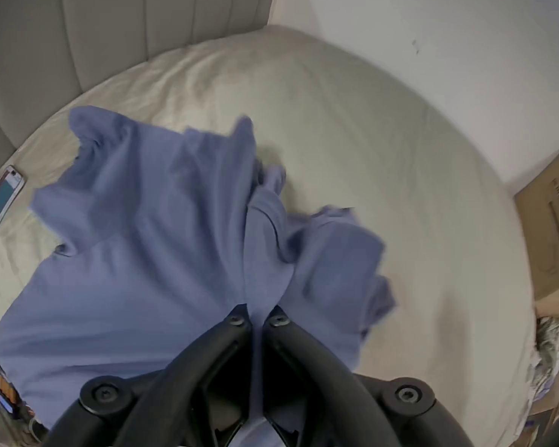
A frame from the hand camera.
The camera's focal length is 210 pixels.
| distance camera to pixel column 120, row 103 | 23.1 cm |
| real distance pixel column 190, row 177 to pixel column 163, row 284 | 9.8 cm |
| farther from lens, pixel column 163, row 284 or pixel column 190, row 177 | pixel column 190, row 177 |
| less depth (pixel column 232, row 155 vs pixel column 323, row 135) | pixel column 232, row 155 |
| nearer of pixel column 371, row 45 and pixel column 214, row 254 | pixel column 214, row 254 |
